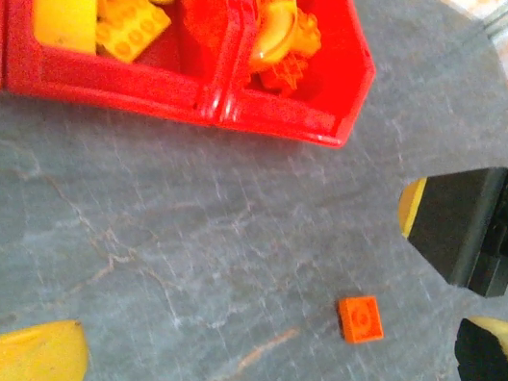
Cam-frame TCP up/down to face the yellow brick near (x=124, y=36)	up
the yellow brick near (x=124, y=36) sideways distance from gripper	10 centimeters left
forward gap from fingertips along the approach axis to the yellow brick near (x=124, y=36)	22 centimeters
